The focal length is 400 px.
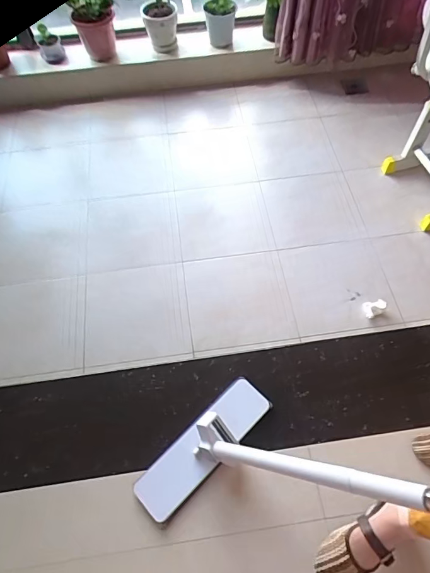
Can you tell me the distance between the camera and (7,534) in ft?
2.847

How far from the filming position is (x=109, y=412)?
0.966m

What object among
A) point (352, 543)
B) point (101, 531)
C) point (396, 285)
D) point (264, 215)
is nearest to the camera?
point (352, 543)

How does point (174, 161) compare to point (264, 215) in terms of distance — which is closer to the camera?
point (264, 215)

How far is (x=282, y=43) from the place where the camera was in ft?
4.847

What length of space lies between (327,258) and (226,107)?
2.412 ft

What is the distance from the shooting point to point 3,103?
1572 mm

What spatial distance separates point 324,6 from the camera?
1.344 metres

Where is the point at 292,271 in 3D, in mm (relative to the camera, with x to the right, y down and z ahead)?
(233, -47, 1197)

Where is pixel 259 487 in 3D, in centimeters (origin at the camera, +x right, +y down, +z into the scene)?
(9.8, 44.1, 87.2)

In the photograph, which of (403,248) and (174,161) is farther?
(174,161)

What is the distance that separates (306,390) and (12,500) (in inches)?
28.69

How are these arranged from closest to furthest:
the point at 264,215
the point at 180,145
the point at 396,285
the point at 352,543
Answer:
the point at 352,543, the point at 396,285, the point at 264,215, the point at 180,145

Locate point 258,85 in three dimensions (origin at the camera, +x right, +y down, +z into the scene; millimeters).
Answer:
(175, -802, 1585)

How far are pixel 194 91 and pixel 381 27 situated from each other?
0.757 meters

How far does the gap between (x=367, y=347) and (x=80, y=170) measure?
1122mm

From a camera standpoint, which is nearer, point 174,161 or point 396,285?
point 396,285

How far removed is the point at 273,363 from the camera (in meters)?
1.022

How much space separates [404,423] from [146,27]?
1.520 meters

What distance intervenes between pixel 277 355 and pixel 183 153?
2.801 ft

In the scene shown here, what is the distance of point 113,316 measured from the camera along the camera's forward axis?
113.5 centimetres

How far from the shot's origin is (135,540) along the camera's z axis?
2.728ft

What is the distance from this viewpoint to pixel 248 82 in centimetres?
156.5
